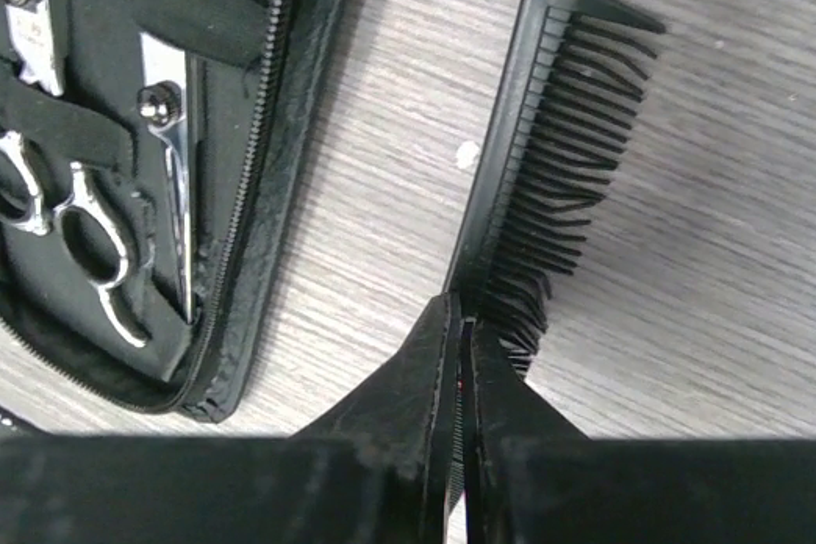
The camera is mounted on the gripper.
**Operator check: the scissors near 27,214 left or right of TCP?**
Left.

**aim check on the zip case near 74,32, tolerance 0.05 m**
no

**How far does the hand need to go straight ahead to be even with the zip case near 74,32?**
About 0.052 m, forward only.

**Along the gripper's axis, how far is the scissors near 27,214 ahead of the jaws?**
The scissors near 27,214 are 0.042 m ahead.

